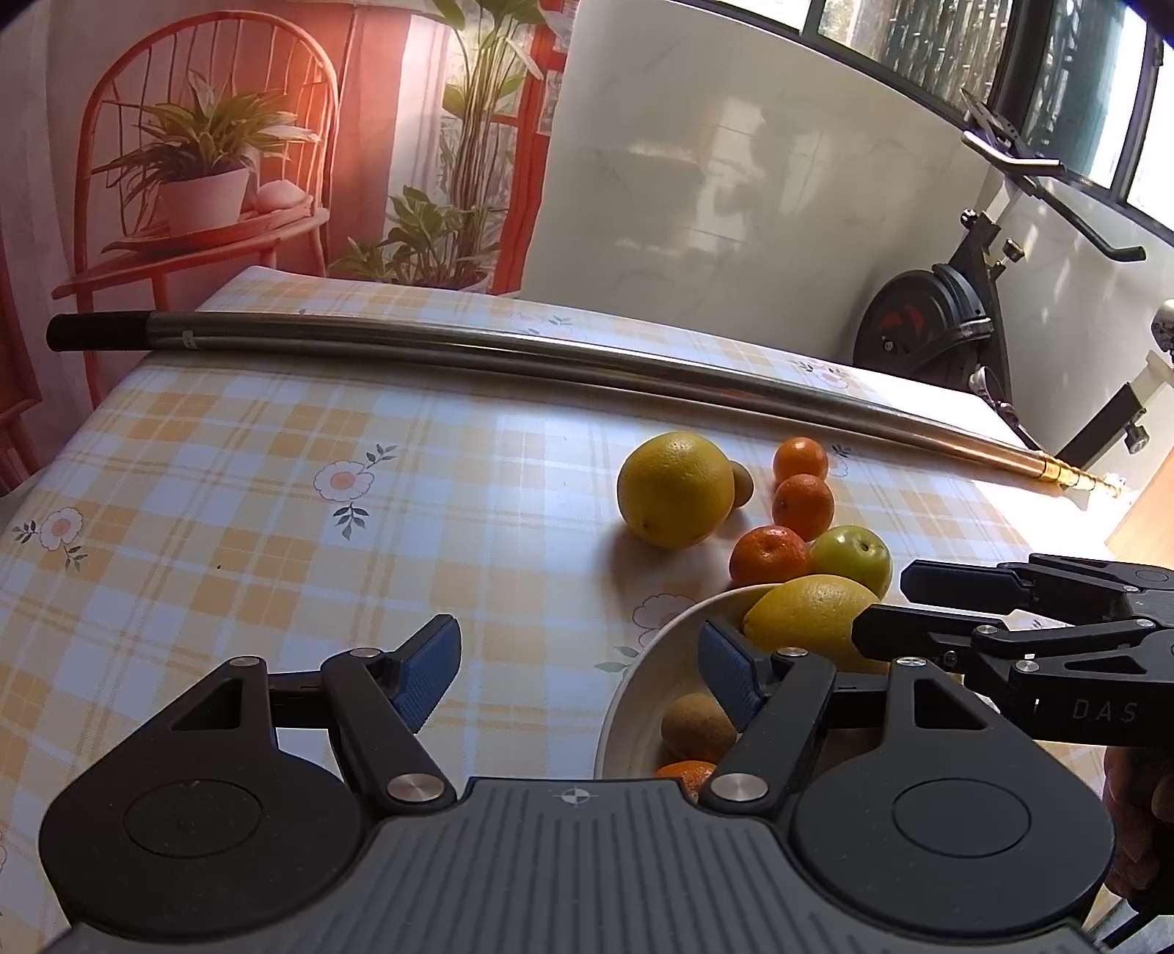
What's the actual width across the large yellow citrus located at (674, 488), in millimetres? About 57 millimetres
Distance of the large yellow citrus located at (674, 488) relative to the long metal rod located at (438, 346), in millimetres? About 193 millimetres
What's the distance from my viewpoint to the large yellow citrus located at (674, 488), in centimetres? About 24.4 centimetres
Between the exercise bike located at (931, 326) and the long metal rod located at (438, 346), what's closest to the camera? The long metal rod
